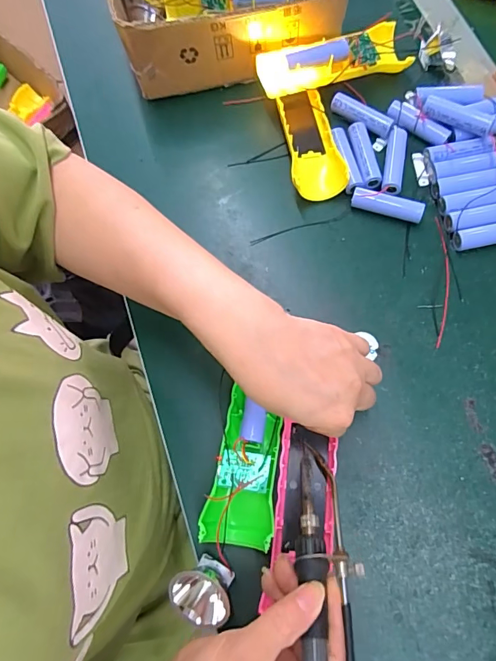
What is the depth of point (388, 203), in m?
0.377
